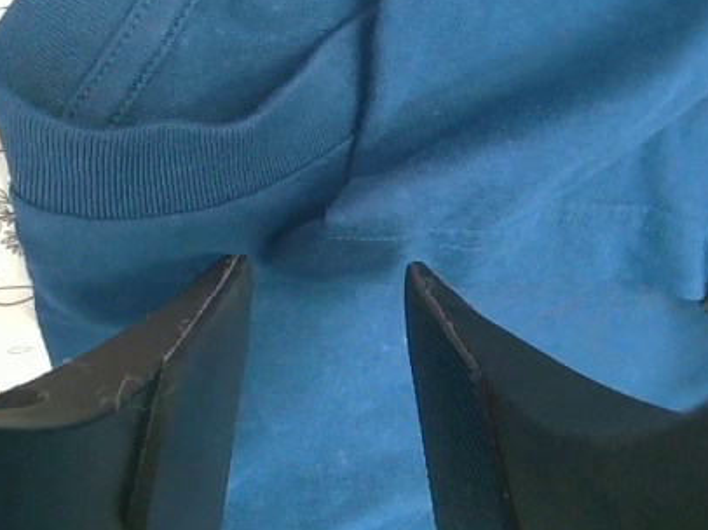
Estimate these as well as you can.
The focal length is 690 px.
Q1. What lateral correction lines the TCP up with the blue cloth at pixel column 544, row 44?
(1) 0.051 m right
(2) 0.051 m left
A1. (1)

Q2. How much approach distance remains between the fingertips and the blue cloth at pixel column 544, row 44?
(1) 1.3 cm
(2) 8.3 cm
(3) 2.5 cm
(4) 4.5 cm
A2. (4)

